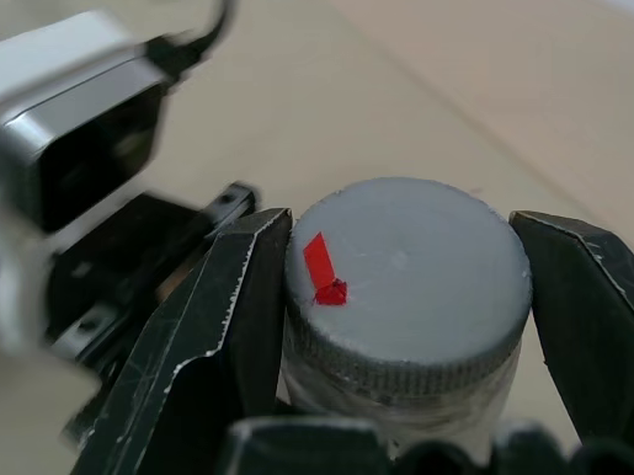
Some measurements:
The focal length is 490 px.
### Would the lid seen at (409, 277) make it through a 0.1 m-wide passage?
yep

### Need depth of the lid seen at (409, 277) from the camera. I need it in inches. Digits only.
3.4

